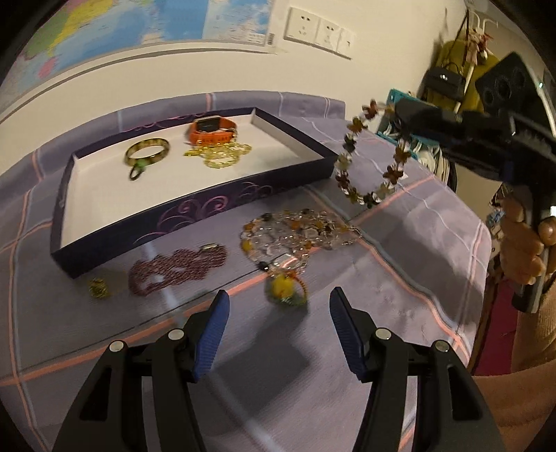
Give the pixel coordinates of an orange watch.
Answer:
(212, 130)

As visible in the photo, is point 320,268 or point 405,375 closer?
point 405,375

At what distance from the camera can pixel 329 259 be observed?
16.8 centimetres

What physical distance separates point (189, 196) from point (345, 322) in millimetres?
131

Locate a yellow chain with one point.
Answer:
[222,154]

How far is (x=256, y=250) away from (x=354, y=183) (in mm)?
171

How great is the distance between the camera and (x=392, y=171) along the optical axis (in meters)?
0.118

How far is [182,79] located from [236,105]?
0.122 metres

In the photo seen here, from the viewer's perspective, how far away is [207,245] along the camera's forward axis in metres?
0.156

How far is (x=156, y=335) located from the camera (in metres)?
0.105

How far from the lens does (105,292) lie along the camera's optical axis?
108 millimetres

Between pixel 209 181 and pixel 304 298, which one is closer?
pixel 304 298

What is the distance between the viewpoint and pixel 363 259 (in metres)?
0.176

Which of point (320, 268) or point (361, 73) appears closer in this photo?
point (320, 268)

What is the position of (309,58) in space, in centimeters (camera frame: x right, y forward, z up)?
(7.5, 37.3, 43.8)

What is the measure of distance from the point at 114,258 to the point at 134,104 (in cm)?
29.7

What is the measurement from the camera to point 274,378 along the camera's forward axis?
0.341 feet

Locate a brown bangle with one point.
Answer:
[148,151]

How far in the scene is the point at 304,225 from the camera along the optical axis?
188mm

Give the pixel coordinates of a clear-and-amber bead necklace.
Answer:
[295,233]

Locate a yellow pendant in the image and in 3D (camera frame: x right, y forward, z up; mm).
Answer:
(283, 288), at (3, 136, -32)

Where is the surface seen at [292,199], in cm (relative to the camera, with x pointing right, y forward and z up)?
(1.4, 21.0, 4.1)

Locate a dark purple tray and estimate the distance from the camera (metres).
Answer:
(195, 205), 0.153 metres
